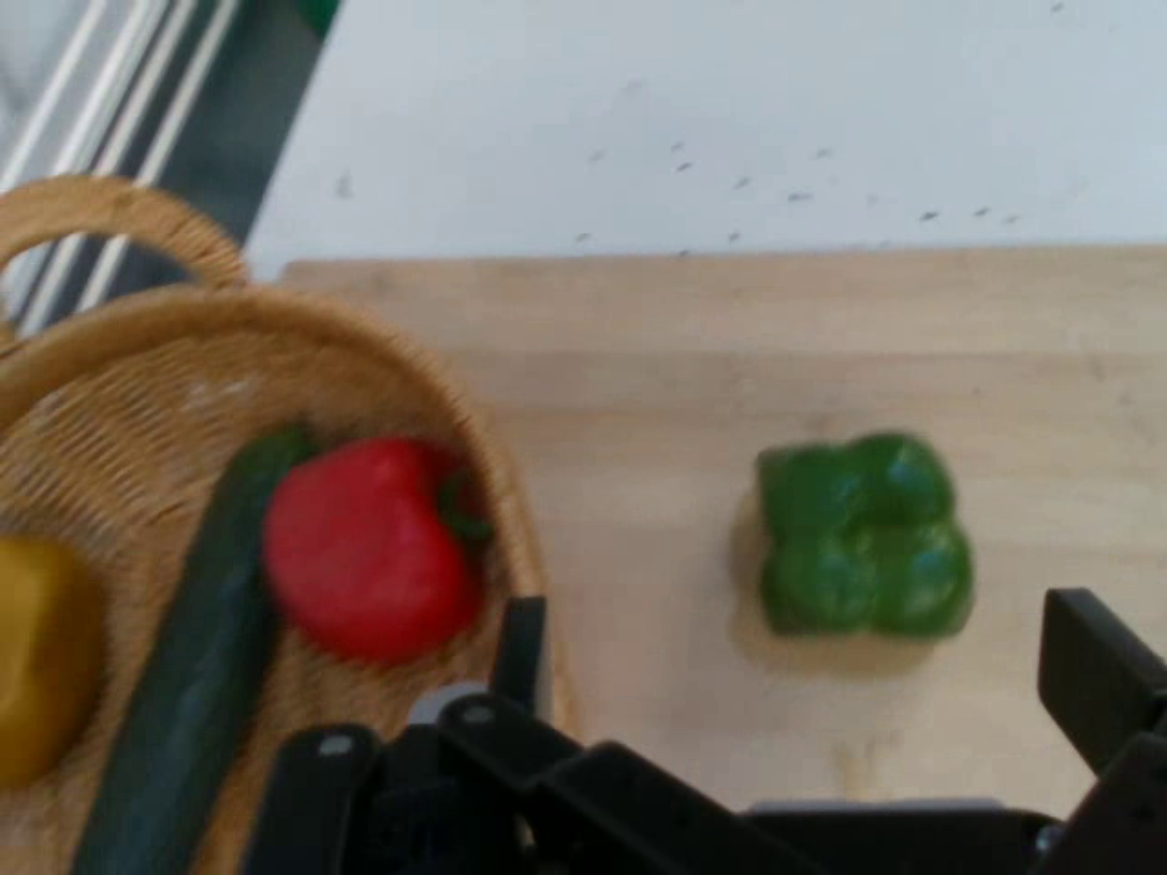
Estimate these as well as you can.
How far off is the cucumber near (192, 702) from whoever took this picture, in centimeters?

37.0 centimeters

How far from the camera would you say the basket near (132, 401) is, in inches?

17.0 inches

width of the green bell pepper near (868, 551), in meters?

0.052 meters

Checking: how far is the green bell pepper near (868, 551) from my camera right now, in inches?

12.3 inches

